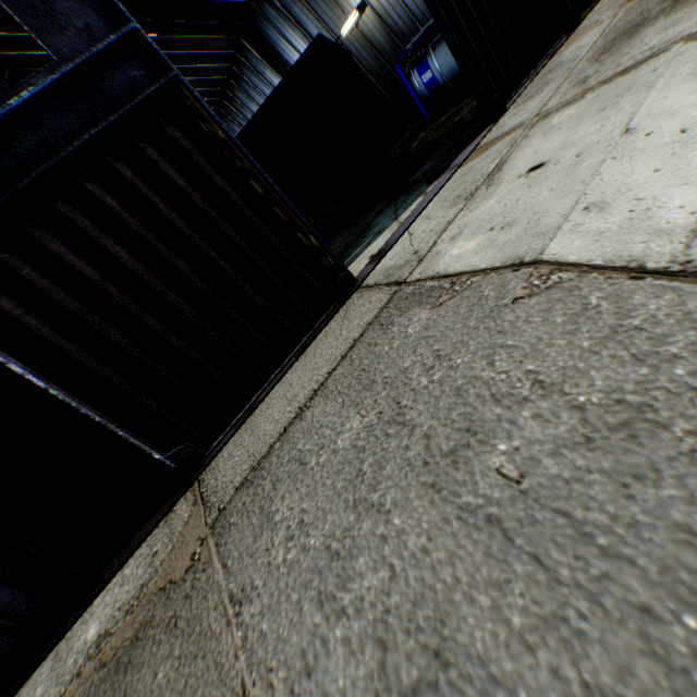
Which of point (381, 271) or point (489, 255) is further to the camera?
point (381, 271)

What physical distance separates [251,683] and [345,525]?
1.19 meters

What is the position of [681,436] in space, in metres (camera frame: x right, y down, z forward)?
(2.06, 0.54, 2.16)

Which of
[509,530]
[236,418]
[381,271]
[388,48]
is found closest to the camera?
[509,530]

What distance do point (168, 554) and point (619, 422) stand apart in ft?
17.1

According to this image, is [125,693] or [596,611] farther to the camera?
[125,693]

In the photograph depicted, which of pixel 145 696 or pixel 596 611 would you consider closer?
pixel 596 611

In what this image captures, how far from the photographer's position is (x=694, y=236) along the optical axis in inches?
115

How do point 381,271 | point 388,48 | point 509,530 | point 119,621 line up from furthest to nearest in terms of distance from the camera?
point 388,48 → point 381,271 → point 119,621 → point 509,530

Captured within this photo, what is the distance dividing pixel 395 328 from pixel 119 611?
16.5ft

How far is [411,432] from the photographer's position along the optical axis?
3.10 meters

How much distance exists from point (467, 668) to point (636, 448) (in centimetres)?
161

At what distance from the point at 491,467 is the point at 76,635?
6.03m

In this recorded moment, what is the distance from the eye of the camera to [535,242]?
12.6 feet

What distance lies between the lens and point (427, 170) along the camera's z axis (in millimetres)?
9945

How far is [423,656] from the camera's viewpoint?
204 centimetres

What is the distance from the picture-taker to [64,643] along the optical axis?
15.8ft

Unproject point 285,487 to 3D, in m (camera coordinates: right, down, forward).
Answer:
(-0.69, 1.52, 3.82)

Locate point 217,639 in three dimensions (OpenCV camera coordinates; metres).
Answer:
(-1.11, 2.47, 2.95)

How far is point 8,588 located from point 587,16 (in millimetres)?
17725

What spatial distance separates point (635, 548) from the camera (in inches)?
73.1

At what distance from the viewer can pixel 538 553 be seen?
6.75 ft

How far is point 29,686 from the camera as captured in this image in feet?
15.1
